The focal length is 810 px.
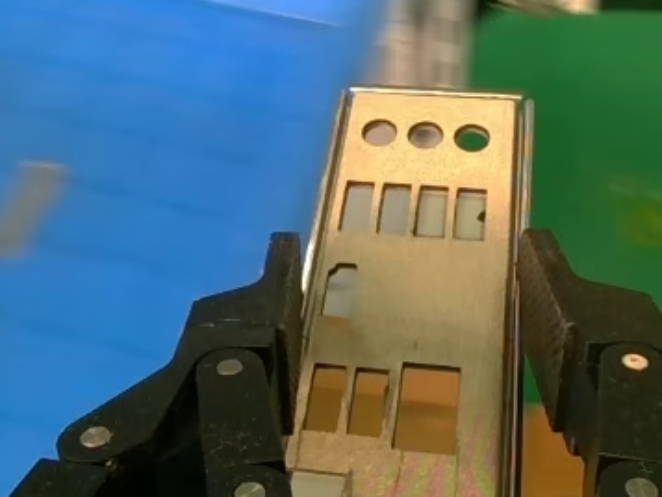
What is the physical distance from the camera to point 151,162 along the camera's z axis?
0.320m

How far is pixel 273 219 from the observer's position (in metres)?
0.301

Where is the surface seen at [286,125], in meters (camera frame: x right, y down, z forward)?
(-0.018, -0.051, 0.333)

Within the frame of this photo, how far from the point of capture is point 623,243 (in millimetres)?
623

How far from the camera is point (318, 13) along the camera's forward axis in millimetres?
378

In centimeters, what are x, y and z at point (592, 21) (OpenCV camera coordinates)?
(26.5, -23.0, 80.4)

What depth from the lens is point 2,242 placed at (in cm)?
29.4

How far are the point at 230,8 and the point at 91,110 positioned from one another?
0.296 ft

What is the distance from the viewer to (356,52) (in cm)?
27.8

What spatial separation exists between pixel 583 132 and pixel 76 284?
0.538 meters

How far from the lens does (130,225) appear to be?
300 millimetres

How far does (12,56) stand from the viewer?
0.357m

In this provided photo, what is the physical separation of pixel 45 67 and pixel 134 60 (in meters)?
0.038

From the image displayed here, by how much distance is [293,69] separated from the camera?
1.169 ft

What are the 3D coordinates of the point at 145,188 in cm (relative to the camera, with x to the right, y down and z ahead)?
(-7.1, -2.3, 31.2)

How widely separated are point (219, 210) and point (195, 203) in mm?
10
